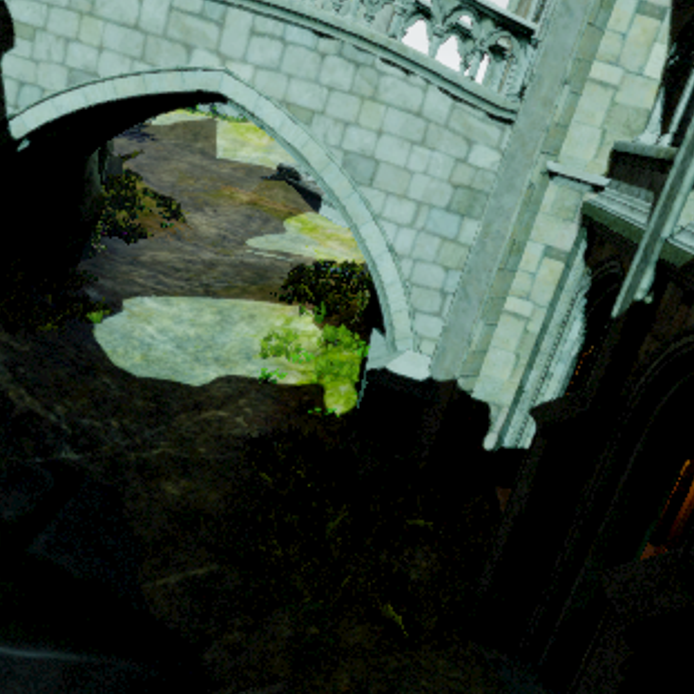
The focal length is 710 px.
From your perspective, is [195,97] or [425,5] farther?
[425,5]

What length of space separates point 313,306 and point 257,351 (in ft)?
8.11

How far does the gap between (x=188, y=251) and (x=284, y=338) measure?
7879 mm

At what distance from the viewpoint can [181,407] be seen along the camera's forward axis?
12.8 m

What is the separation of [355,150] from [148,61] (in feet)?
11.6

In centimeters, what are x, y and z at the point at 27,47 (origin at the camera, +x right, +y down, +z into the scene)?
(-507, -478, 1085)

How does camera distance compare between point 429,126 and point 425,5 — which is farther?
point 425,5

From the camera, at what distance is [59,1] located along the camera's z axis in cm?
1059

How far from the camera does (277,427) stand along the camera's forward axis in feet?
41.3

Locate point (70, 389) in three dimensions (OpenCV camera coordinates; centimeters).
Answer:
(-465, 65, 1192)

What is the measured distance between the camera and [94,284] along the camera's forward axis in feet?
54.4

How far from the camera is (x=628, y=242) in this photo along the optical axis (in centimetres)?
866

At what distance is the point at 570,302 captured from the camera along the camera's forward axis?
10.8 meters

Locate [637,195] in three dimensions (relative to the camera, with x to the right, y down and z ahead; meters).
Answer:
(3.75, -2.01, 9.23)

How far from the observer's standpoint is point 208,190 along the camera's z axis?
102 ft

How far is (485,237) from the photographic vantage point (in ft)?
35.5

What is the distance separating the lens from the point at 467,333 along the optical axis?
11110 mm

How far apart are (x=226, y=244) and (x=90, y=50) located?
13177 millimetres

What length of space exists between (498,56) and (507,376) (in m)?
6.28

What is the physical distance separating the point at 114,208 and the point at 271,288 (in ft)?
24.1
